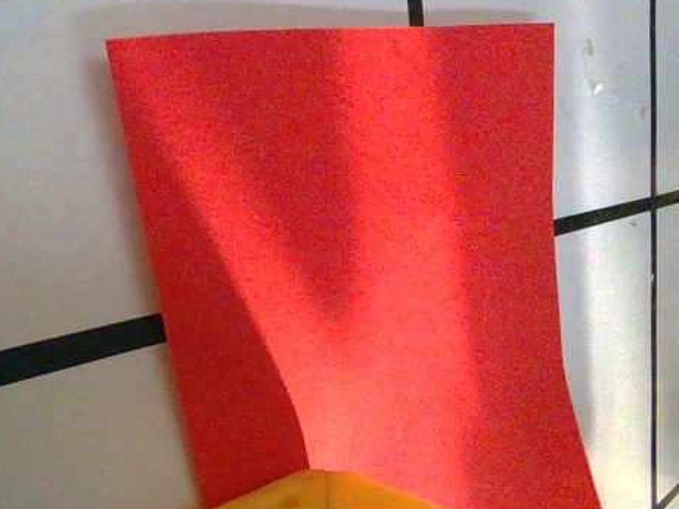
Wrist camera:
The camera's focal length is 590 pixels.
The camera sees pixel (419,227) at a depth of 4.2 inches.
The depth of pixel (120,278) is 2.8 inches.
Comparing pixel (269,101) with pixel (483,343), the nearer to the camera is pixel (269,101).
